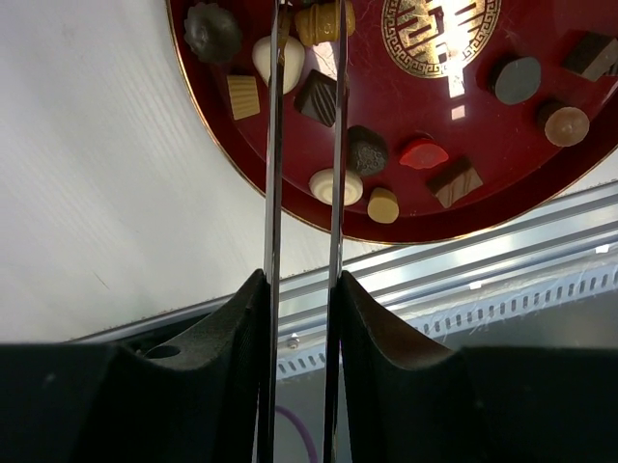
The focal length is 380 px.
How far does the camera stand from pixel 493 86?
0.23 meters

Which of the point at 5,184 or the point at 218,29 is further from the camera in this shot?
the point at 5,184

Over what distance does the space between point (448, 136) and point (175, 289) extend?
25.1 cm

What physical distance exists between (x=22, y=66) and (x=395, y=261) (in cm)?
29.4

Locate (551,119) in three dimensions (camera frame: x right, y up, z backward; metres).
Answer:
(0.157, 0.074, -0.244)

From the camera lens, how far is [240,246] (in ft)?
1.01

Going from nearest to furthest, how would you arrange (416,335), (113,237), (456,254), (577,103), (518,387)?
(518,387)
(416,335)
(577,103)
(113,237)
(456,254)

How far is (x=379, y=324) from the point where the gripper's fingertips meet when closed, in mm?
61

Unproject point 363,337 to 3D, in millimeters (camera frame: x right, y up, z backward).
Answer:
(12, -23, -84)

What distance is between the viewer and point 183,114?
24.3 cm

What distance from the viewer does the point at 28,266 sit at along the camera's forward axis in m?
0.30

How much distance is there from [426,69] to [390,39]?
0.03m

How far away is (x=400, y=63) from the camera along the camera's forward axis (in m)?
0.23

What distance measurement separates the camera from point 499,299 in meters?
0.37

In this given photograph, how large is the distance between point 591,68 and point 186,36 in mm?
235

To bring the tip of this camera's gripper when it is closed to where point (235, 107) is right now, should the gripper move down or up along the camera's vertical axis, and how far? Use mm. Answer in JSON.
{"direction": "up", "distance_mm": 92}

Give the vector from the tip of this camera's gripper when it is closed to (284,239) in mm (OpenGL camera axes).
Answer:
(-17, 13, -157)

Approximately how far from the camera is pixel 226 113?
237 millimetres

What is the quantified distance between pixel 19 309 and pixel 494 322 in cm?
44.6

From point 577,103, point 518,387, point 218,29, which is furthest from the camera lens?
point 577,103

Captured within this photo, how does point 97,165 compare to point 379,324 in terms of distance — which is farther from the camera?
point 97,165

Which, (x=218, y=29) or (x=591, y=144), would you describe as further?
(x=591, y=144)

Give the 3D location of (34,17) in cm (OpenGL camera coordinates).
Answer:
(-15.1, 11.9, -20.6)

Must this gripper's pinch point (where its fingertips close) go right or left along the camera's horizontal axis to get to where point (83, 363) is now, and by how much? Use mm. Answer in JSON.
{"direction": "left", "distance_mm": 17}

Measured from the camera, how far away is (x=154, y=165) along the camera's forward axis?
26.1 centimetres

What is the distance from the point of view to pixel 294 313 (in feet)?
1.16

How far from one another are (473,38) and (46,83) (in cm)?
25.9
